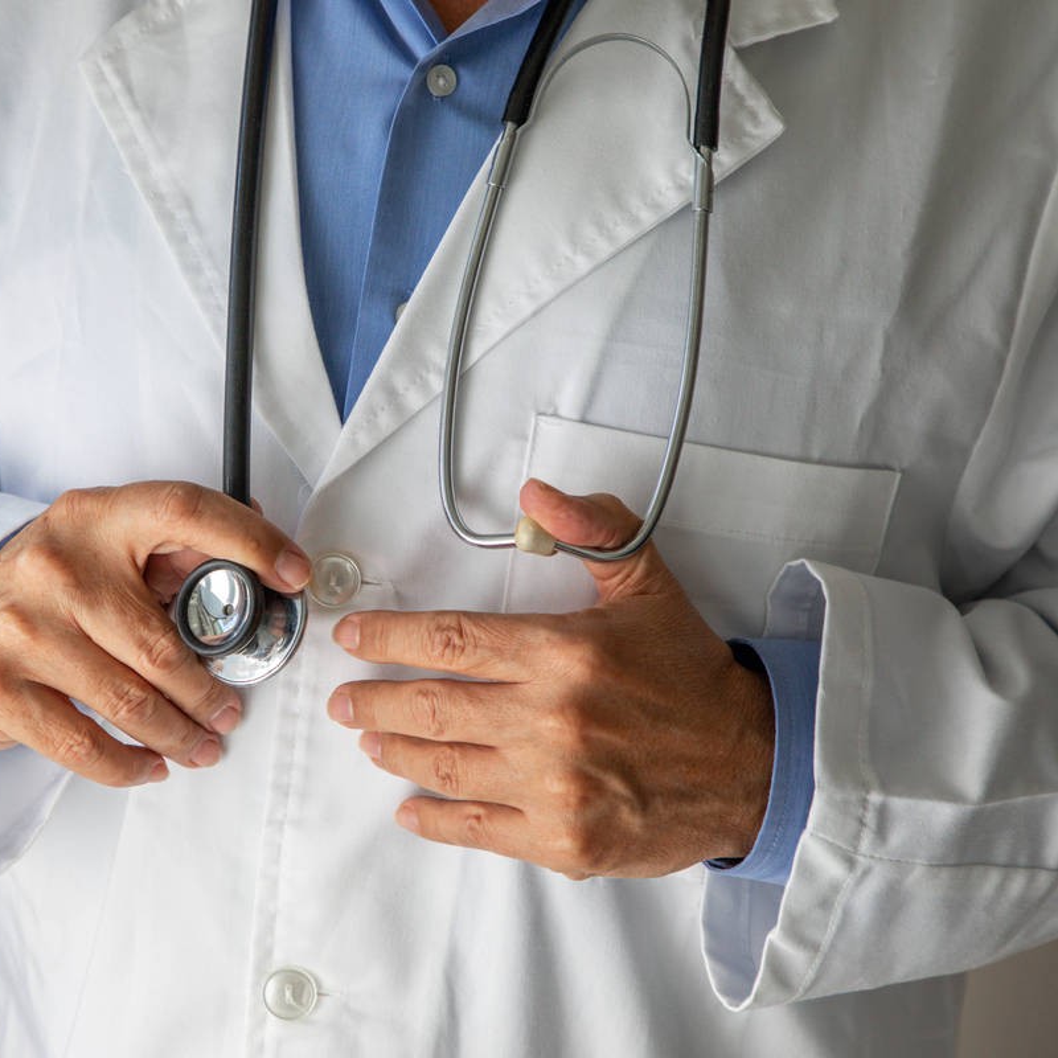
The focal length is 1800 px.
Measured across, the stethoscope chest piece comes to 5.0 centimetres.
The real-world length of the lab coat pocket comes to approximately 15.5 centimetres.
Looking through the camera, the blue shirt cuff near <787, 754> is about 71.8 centimetres away.
